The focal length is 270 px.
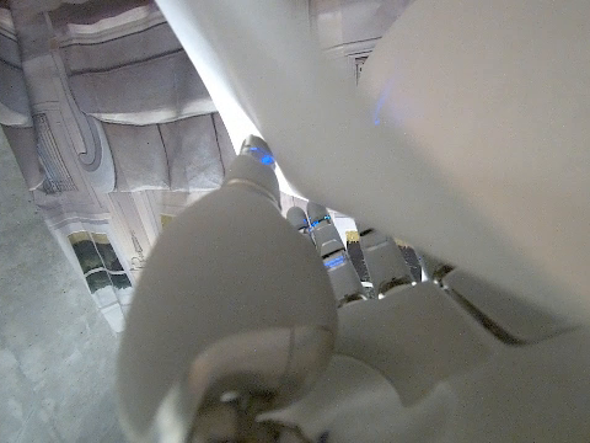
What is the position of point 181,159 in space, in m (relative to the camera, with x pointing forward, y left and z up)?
(0.669, 0.266, 0.134)

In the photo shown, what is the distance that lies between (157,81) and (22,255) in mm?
643

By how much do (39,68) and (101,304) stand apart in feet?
2.219

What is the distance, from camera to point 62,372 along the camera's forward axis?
38.29 inches

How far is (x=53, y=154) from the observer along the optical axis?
77.5 centimetres

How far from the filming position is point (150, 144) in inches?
28.59

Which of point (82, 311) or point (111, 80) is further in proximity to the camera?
point (82, 311)

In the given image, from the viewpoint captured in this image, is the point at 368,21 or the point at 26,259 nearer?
the point at 368,21

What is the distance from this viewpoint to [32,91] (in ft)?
2.362

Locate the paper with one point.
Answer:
(513, 160)

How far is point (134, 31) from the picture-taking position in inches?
24.63

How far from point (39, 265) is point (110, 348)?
1.356ft

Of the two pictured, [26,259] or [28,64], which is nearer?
[28,64]

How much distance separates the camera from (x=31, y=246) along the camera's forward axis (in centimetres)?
86.0

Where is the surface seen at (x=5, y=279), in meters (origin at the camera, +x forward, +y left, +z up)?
(0.818, 0.809, -0.152)

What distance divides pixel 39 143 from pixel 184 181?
42.9cm

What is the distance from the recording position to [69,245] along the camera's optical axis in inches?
35.40

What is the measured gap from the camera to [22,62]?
2.290 ft
